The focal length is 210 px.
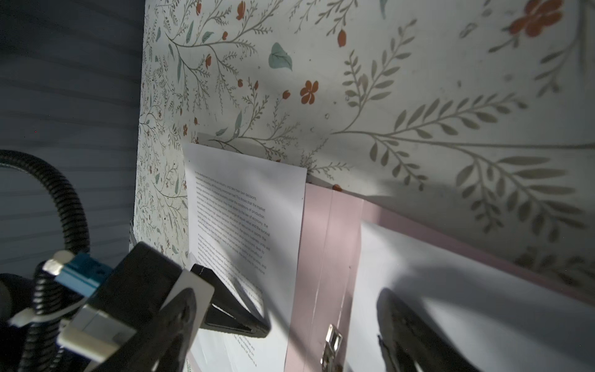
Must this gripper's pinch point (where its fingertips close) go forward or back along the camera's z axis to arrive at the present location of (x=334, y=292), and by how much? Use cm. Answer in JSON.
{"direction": "forward", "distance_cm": 4.9}

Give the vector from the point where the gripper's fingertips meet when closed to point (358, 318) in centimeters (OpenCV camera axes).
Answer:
(4.6, 3.1, 3.8)

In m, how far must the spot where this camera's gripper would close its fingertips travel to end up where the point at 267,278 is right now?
0.106

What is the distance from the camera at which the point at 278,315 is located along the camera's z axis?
0.185m

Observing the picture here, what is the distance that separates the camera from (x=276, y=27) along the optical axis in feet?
0.570

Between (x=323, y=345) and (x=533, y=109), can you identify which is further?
(x=323, y=345)

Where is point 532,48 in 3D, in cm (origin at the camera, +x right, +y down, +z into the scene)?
(9.3, -4.7, 7.9)

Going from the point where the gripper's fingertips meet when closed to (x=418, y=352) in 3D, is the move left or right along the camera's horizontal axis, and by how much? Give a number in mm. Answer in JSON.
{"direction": "right", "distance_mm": 44}

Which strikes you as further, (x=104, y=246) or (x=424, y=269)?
(x=104, y=246)

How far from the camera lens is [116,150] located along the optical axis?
55.0 cm

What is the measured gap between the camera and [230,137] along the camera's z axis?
22.9 cm

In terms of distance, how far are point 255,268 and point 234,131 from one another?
13.4 cm

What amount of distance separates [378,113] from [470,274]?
8.6 centimetres

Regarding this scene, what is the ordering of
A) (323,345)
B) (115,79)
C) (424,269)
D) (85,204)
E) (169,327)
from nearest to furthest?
(169,327) → (424,269) → (323,345) → (115,79) → (85,204)

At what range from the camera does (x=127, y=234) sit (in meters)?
0.660

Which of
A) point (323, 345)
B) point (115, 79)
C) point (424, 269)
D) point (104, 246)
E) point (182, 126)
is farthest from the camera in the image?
point (104, 246)

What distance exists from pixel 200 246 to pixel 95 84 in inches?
18.28

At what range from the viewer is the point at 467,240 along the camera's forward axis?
0.309ft

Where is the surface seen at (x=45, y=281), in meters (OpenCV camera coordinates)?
(-0.107, 0.042, 0.092)

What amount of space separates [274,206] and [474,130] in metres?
0.138

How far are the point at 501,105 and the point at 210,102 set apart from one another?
257 mm

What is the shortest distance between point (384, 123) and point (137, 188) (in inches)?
24.69

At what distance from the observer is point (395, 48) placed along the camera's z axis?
11.2 centimetres

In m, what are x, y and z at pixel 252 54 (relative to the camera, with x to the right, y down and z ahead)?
(-0.034, -0.112, 0.197)

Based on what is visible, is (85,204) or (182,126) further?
(85,204)

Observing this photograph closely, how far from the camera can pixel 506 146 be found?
0.085 meters

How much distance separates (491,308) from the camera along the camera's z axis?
90 millimetres
